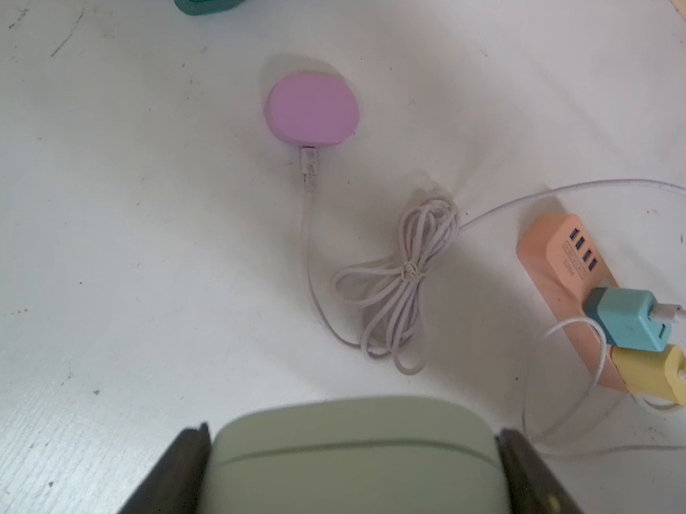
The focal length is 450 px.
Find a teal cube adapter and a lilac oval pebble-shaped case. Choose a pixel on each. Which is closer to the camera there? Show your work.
Teal cube adapter: pixel (627, 318), depth ≈ 32.9 cm
Lilac oval pebble-shaped case: pixel (312, 108), depth ≈ 27.8 cm
Compare the depths: 27.8 < 32.9
Closer to the camera: lilac oval pebble-shaped case
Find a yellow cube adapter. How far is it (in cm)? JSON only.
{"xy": [655, 375], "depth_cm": 34.0}
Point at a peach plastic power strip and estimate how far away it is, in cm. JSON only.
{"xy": [569, 254], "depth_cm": 35.7}
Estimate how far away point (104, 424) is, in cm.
23.8
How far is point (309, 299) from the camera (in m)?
0.292
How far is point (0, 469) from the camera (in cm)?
21.8
